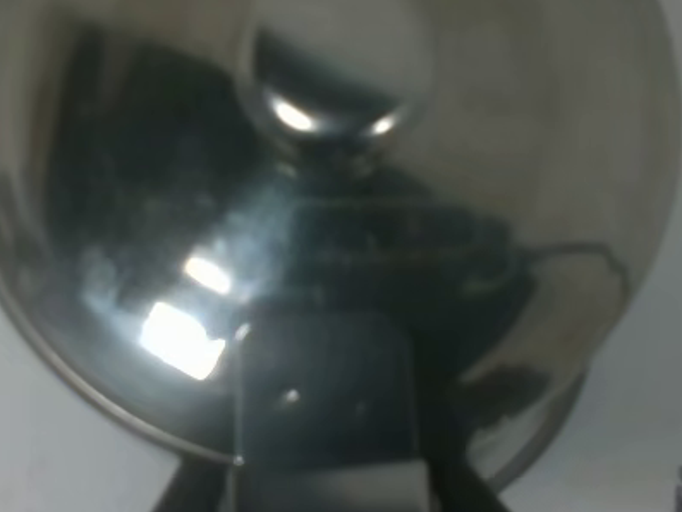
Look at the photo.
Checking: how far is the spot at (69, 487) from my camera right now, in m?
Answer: 0.203 meters.
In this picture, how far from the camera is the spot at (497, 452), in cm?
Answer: 21.4 centimeters.
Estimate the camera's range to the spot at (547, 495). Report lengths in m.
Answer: 0.214 meters.
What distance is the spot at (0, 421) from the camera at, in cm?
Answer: 20.3 centimeters.
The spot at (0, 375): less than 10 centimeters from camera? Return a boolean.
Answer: False
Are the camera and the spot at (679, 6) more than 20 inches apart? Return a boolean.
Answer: False
